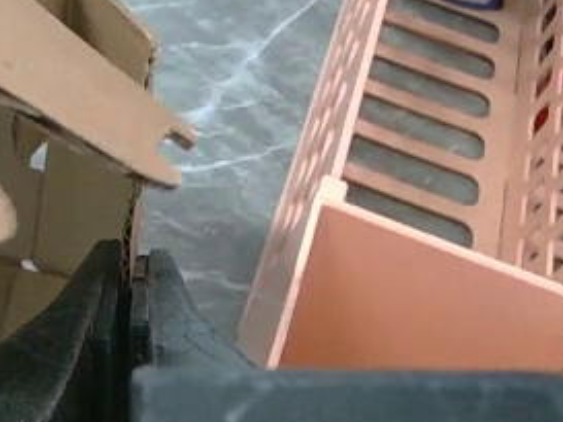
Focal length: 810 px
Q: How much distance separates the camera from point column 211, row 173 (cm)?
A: about 30.2 cm
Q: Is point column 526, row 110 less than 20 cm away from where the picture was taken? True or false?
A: false
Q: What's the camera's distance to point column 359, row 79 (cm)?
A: about 22.3 cm
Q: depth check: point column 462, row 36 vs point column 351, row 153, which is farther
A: point column 462, row 36
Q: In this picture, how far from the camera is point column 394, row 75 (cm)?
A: about 35.3 cm
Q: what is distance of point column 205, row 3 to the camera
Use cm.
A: about 35.0 cm
